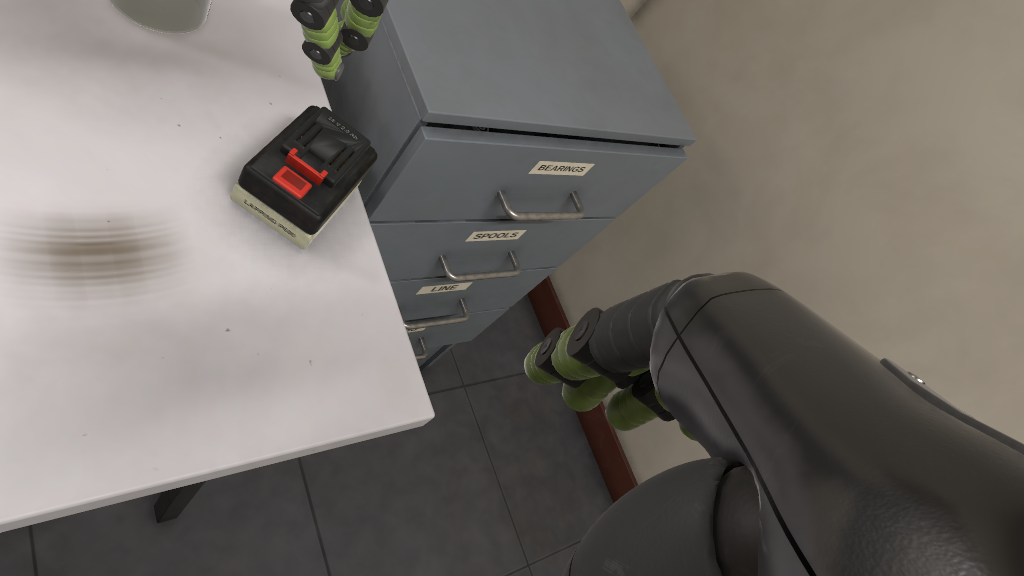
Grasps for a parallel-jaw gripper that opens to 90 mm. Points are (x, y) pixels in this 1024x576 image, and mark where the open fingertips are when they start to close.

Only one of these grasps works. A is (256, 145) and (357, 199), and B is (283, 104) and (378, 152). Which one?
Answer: A

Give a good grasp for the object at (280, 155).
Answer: [[262, 139], [354, 206]]

